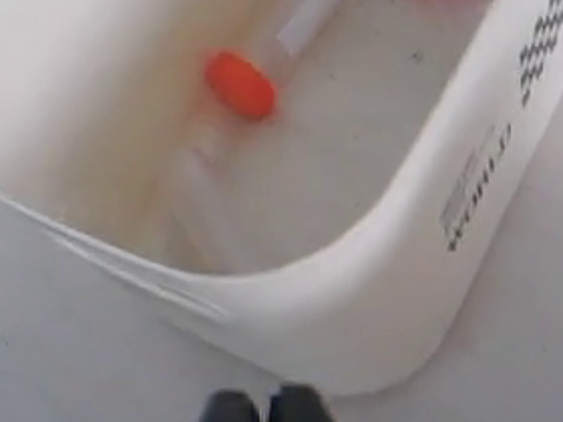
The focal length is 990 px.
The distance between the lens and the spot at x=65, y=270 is 49.8 cm.
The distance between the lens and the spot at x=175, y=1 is 43.3 cm.
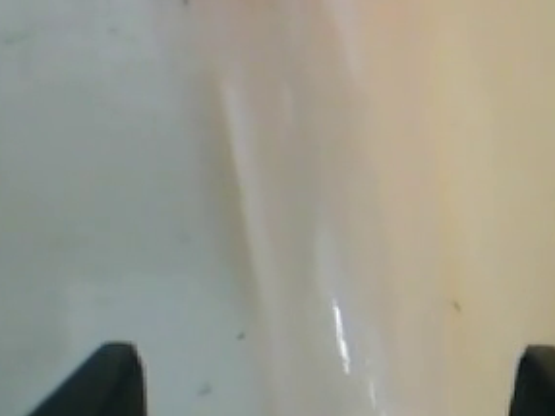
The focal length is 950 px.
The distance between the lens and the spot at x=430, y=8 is 14.6 cm.
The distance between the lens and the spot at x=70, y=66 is 13.1 cm.
